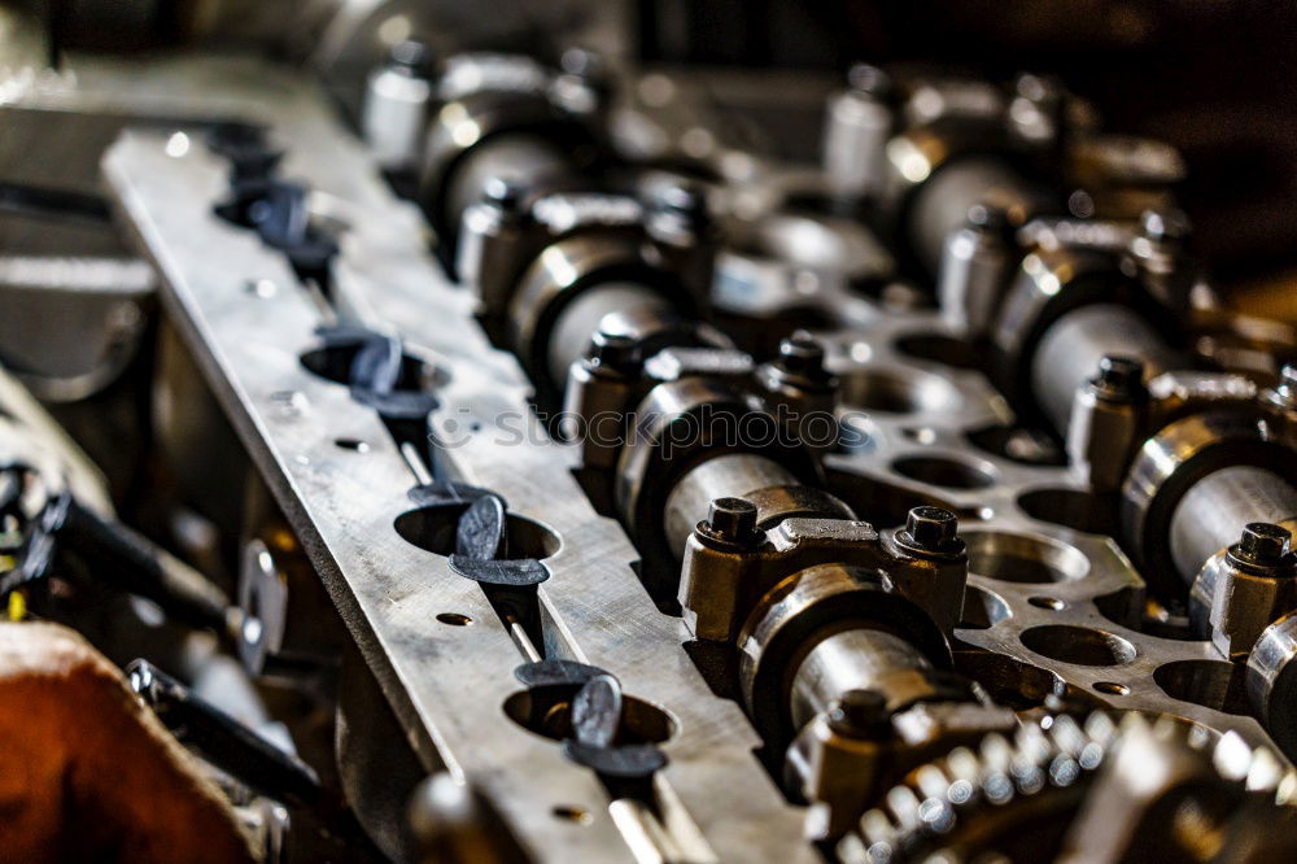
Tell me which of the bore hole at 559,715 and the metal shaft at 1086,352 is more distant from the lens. Farther: the metal shaft
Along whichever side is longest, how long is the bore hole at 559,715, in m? I'd put the bore hole at 559,715 at 0.028 metres.
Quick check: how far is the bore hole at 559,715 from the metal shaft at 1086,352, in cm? About 18.0 centimetres, straight-line.
